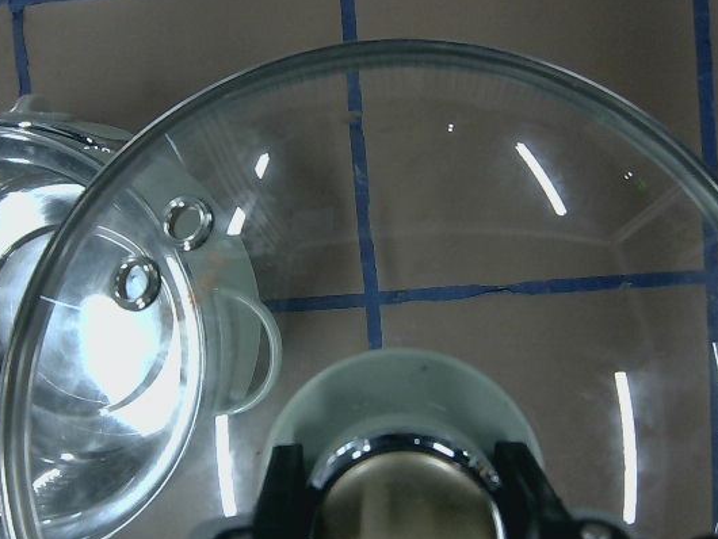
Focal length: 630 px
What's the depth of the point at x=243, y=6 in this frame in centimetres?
44.0

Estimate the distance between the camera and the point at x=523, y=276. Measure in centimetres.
44.1

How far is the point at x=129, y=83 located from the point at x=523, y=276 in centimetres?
31.4

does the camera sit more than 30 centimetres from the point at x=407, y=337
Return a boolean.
true

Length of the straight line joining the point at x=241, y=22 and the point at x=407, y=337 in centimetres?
25.3

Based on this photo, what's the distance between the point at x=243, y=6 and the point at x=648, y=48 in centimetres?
28.0

